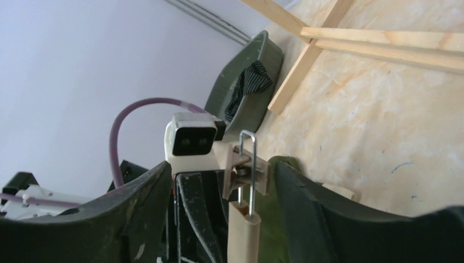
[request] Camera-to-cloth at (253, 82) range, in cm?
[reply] 43.5 cm
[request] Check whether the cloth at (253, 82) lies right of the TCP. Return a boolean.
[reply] True
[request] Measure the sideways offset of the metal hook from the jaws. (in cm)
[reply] 1.7 cm right
